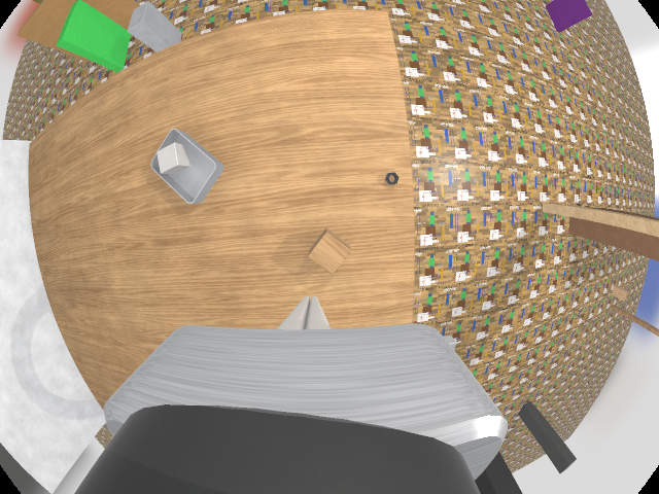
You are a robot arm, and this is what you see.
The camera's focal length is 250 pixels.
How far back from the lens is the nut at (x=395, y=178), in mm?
About 382 millimetres.

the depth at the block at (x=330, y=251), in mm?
About 366 millimetres.

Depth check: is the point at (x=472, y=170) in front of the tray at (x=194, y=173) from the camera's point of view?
No.

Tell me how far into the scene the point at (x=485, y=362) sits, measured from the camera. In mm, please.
About 1390 millimetres.

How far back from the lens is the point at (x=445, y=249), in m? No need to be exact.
About 1.21 metres.

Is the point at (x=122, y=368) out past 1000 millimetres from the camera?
No.

